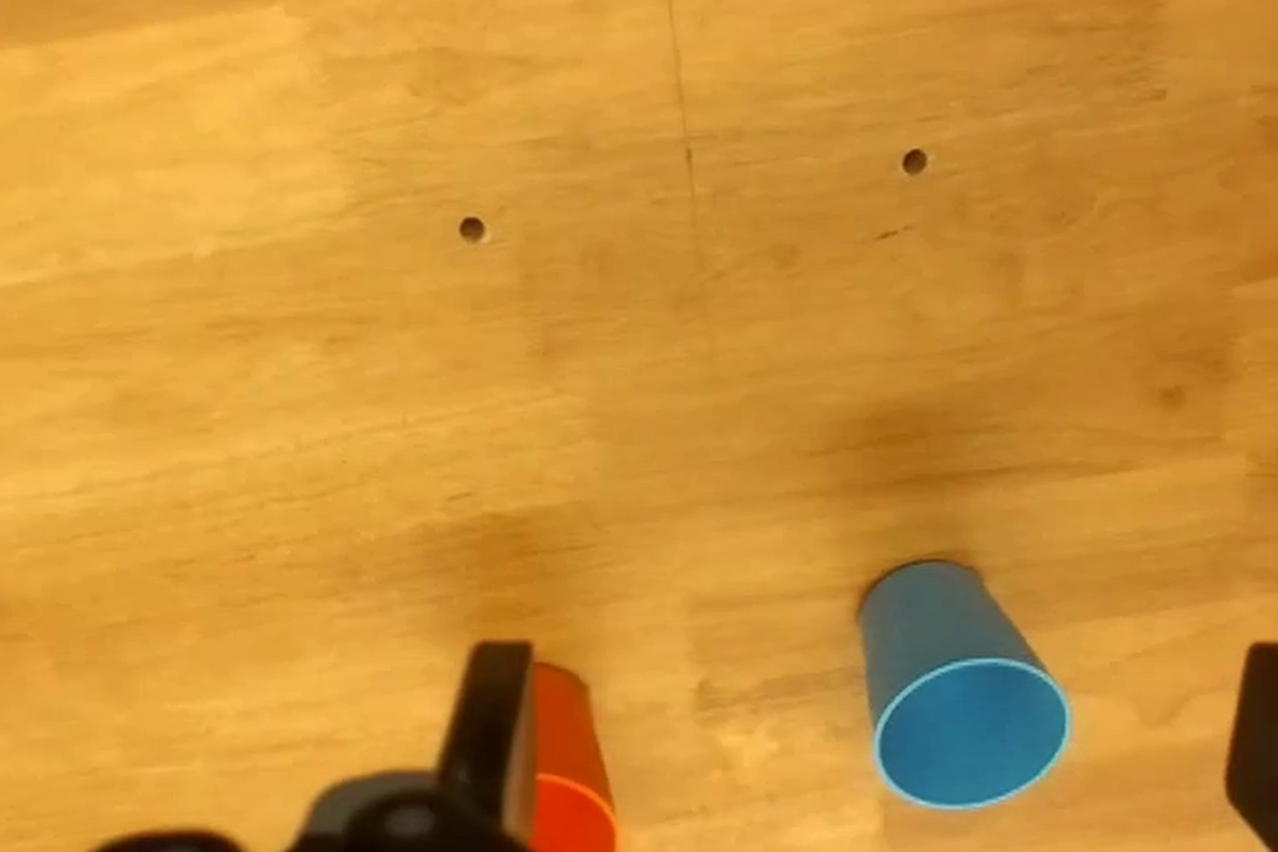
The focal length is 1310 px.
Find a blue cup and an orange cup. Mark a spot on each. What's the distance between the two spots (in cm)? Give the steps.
Blue cup: at (968, 704), depth ≈ 56.6 cm
Orange cup: at (573, 817), depth ≈ 56.6 cm
Offset across the image ≈ 17.8 cm
Depth offset = 56.6 - 56.6 = 0.0 cm
Straight-line distance = √(offset across the image² + depth offset²) = √(17.8² + 0.0²) = 17.8 cm
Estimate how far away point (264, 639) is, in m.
0.574
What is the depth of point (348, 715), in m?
0.594
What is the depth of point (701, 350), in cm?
51.4
